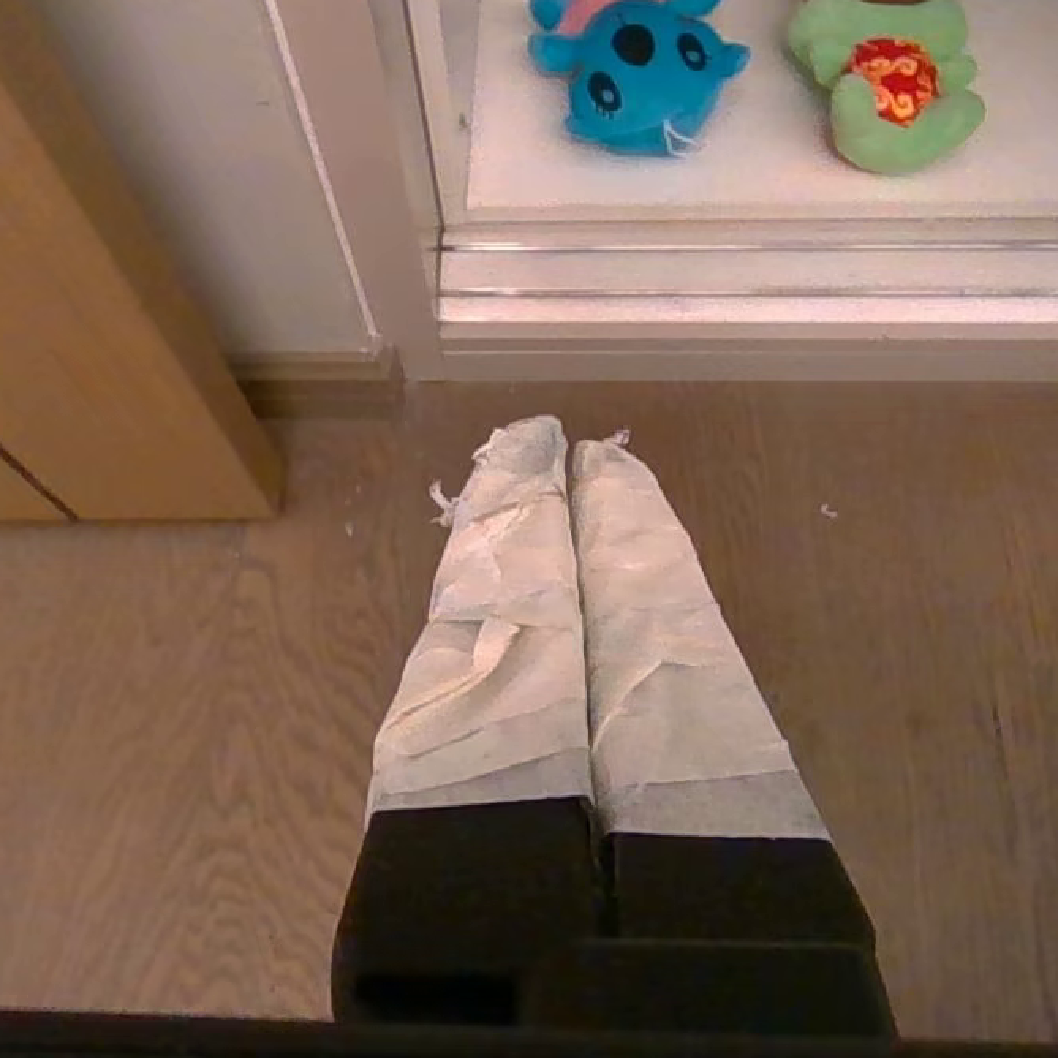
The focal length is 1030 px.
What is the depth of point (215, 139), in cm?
59.5
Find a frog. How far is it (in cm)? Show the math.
Position in the image: (876, 27)
Endpoints: (821, 85), (963, 18)
Span in the image = sqrt((963 - 821)^2 + (85 - 18)^2) = 157 px
Actual span: about 11.6 cm
Depth = focal length * actual span / span in the image = 1030 * 11.6 / 157 = 76.1 cm
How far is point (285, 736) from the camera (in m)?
0.755
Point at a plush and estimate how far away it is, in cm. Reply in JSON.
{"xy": [630, 40], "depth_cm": 79.0}
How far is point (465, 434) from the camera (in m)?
0.841
